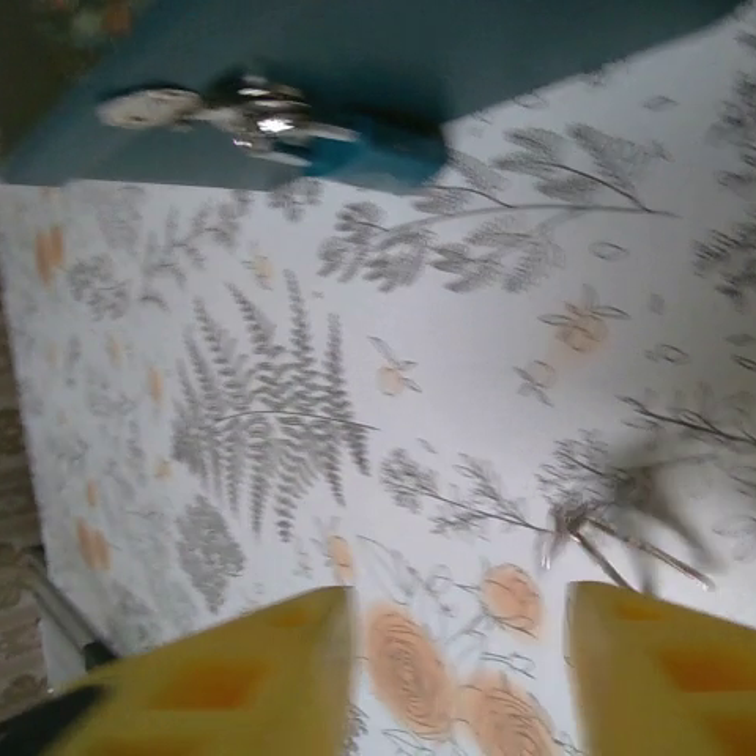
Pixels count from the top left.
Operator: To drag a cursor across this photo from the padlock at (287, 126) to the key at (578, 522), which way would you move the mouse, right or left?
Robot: right
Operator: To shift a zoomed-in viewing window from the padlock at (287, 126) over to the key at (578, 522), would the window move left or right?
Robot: right
